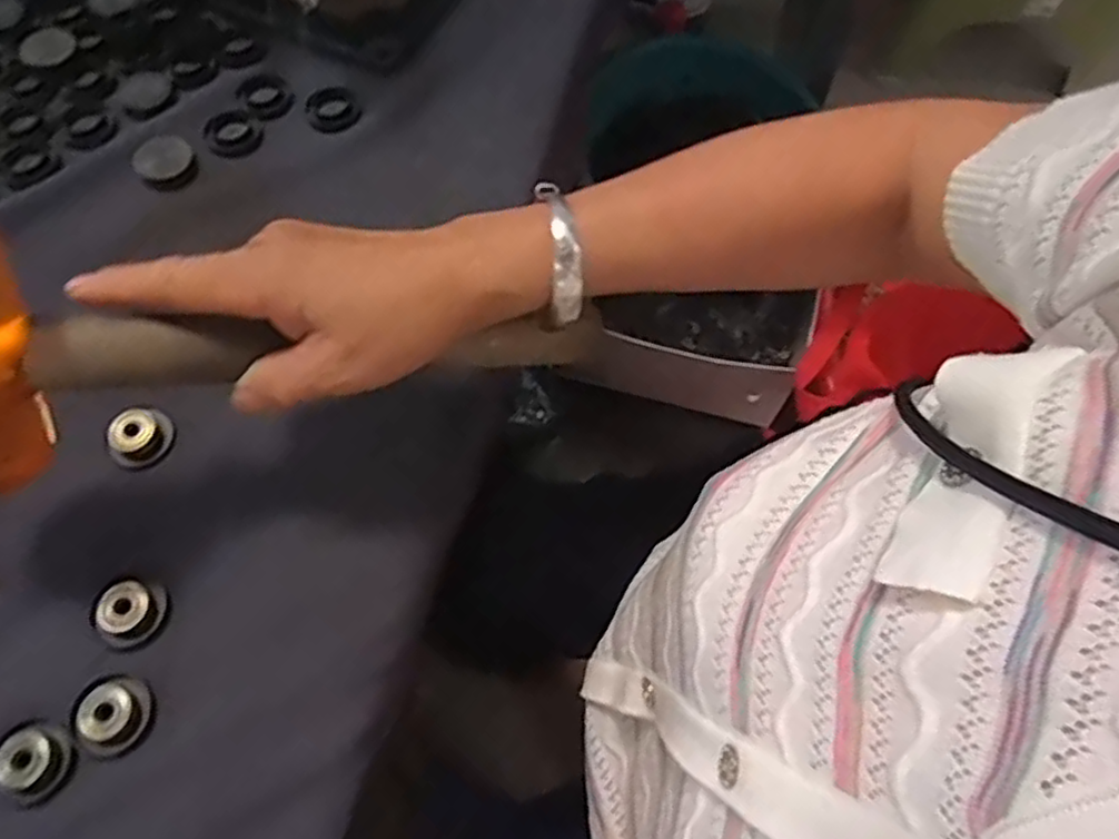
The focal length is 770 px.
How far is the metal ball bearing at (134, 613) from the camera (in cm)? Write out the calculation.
Endpoints: (90, 613), (168, 613)
Actual size ≈ 3.5 cm
Size in the image = 168 − 90 = 78 px
Distance from the camera = focal length × actual size / size in the image = 770 × 3.5 / 78 = 34.6 cm
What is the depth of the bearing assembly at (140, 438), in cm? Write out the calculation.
Endpoints: (105, 438), (175, 438)
Actual size ≈ 3.5 cm
Size in the image = 175 − 105 = 70 px
Distance from the camera = focal length × actual size / size in the image = 770 × 3.5 / 70 = 38.5 cm
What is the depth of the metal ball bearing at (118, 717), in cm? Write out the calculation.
Endpoints: (72, 716), (153, 716)
Actual size ≈ 3.5 cm
Size in the image = 153 − 72 = 81 px
Distance from the camera = focal length × actual size / size in the image = 770 × 3.5 / 81 = 33.3 cm
